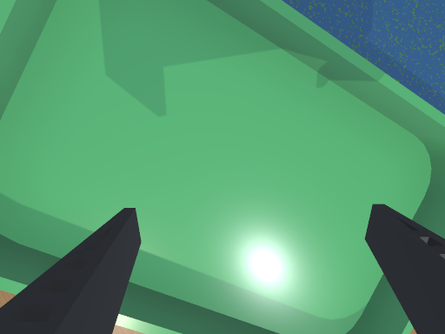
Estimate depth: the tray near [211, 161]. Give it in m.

0.200 meters

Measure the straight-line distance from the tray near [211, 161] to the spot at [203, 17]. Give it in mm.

91 millimeters

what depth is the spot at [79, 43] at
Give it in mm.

172 millimeters

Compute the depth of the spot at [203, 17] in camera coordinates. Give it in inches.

7.3 inches

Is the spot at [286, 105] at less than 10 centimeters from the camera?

no

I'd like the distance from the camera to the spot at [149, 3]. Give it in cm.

17.7 centimeters

